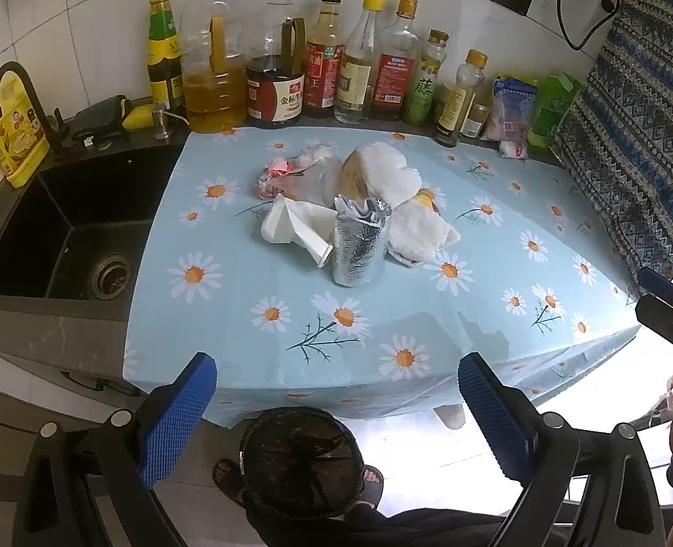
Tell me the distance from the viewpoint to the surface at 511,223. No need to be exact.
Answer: 43 centimetres
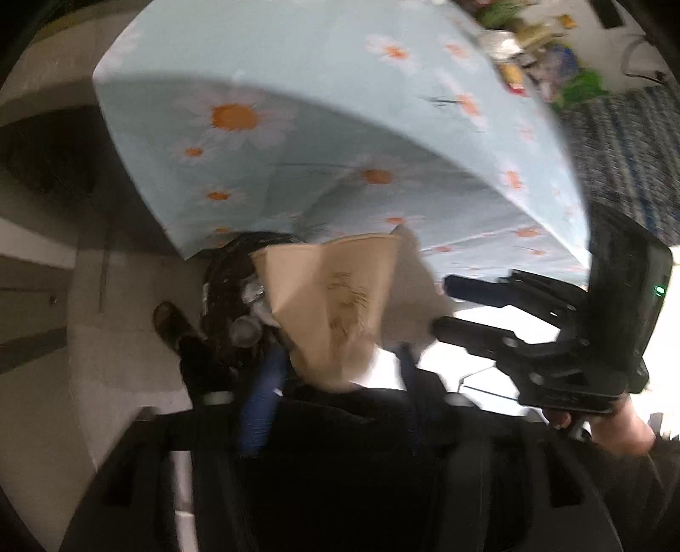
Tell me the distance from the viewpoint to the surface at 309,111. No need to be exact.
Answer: 11 centimetres
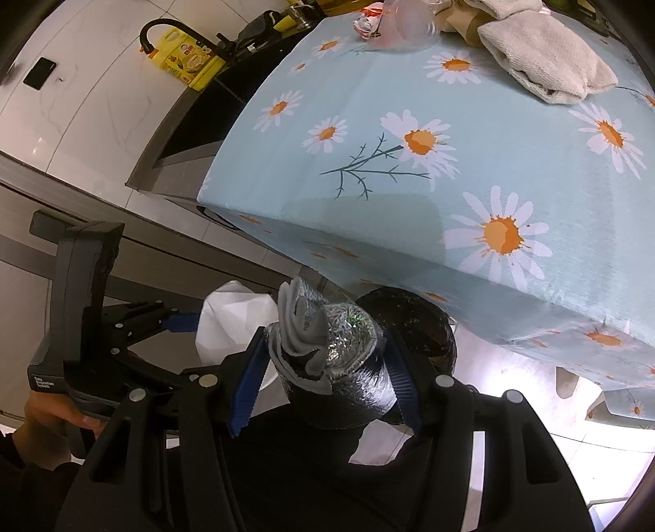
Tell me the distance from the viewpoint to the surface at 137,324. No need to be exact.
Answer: 16 centimetres
